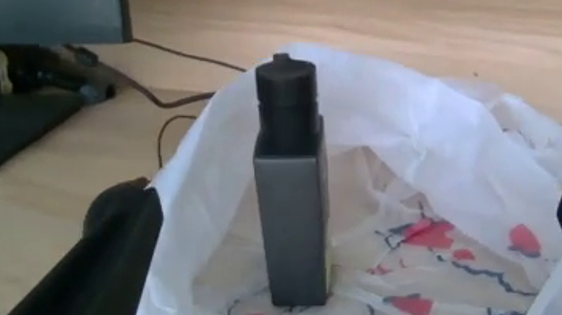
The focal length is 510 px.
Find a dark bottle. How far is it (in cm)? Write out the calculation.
Position in the image: (291, 184)
Opposite edges: (281, 53), (299, 305)
Apparent size = sqrt((299 - 281)^2 + (305 - 53)^2) = 253 px
Real size ≈ 14.7 cm
Distance from the camera = focal length * real size / apparent size = 510 * 14.7 / 253 = 29.6 cm
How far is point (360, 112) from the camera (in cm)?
40.0
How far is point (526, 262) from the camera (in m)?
0.333
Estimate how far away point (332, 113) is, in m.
0.396
